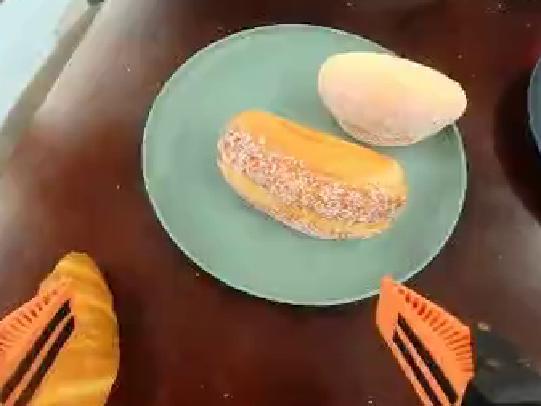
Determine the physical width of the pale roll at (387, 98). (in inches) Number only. 2.7
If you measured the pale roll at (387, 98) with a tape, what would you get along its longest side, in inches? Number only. 4.3
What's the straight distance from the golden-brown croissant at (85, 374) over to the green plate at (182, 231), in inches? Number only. 4.5
